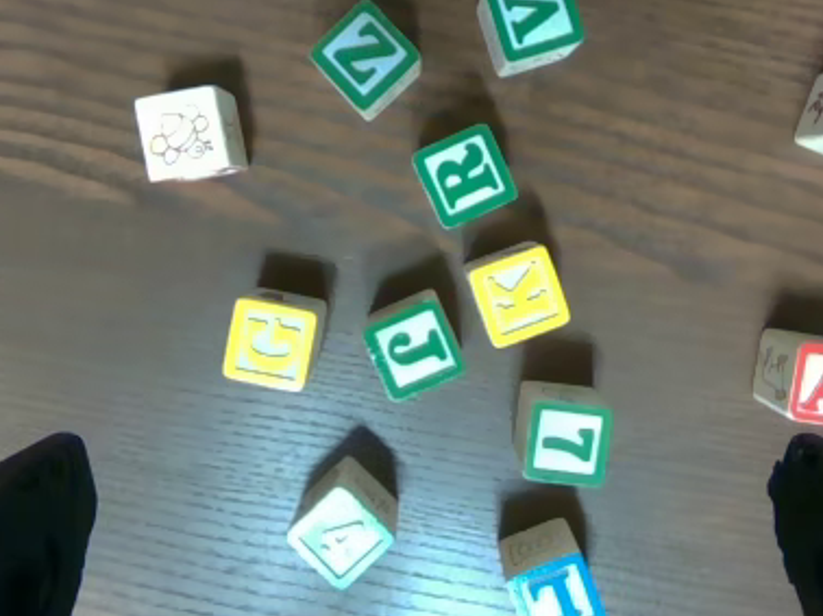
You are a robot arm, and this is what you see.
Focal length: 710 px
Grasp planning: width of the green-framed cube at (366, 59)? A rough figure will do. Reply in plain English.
0.03 meters
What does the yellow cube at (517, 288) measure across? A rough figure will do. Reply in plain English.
That'd be about 0.03 meters.
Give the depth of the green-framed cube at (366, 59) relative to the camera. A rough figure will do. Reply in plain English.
0.25 meters or so.
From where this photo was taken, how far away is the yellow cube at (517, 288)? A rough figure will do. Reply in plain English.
0.26 meters.
